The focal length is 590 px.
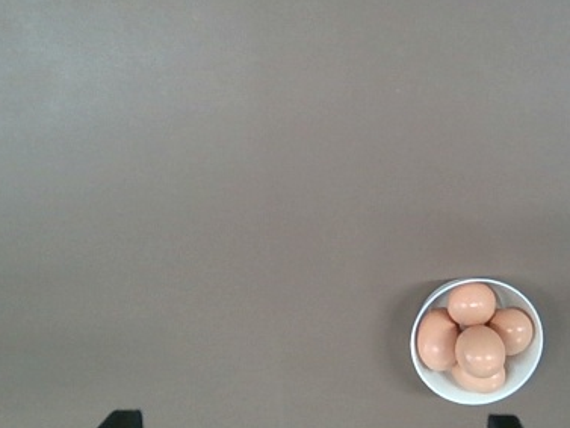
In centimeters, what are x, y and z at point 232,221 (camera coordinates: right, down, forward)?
(-4.8, 0.7, 55.5)

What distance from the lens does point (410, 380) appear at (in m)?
0.561

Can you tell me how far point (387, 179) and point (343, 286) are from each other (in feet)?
0.361

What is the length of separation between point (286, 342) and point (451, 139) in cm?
24.8

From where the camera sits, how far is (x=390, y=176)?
1.743 feet

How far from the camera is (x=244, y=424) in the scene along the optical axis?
0.587 m

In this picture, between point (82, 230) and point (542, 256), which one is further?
point (82, 230)

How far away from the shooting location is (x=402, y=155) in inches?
20.74

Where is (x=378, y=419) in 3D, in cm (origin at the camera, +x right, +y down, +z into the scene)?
(9.3, 20.4, 57.1)

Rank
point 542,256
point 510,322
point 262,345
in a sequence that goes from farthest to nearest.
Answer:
point 262,345
point 542,256
point 510,322

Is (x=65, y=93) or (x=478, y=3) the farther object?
(x=65, y=93)

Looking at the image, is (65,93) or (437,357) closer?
(437,357)

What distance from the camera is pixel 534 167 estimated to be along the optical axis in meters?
0.515

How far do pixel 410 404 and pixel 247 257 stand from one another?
0.215 meters

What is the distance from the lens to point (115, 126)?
1.813 feet

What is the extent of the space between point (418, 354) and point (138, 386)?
276mm

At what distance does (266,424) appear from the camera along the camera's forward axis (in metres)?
0.584

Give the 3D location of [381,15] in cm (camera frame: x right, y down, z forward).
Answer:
(8.5, -17.5, 50.9)

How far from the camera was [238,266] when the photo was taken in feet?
1.843

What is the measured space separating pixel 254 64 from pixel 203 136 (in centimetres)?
8.0

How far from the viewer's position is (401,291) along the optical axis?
1.797ft

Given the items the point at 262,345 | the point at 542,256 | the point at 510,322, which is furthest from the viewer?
the point at 262,345

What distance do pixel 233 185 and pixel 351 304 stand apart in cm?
15.8
